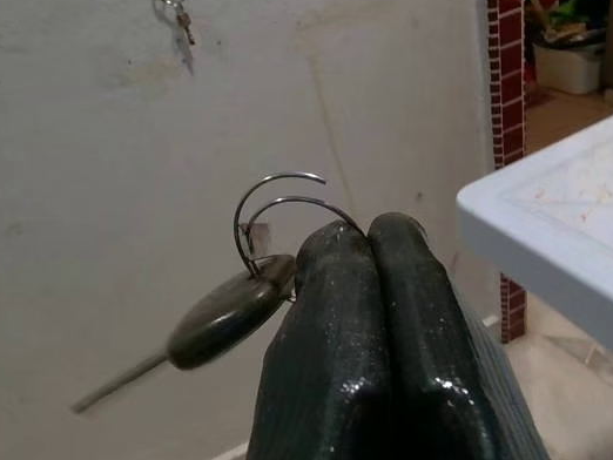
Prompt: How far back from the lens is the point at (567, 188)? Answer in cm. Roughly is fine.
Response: I'd estimate 37 cm.

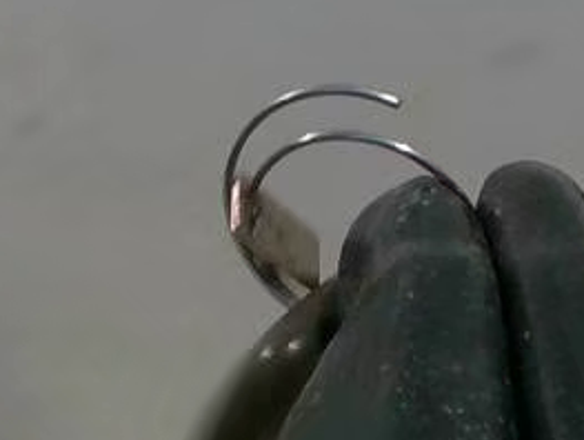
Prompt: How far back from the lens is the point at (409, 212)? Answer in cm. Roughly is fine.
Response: I'd estimate 9 cm.

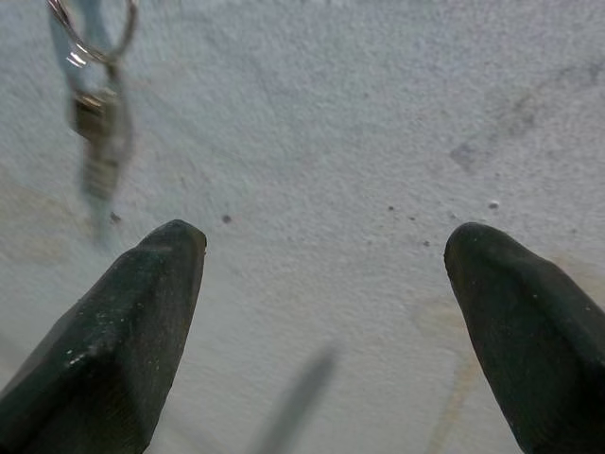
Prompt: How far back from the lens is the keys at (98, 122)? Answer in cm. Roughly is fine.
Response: I'd estimate 14 cm.

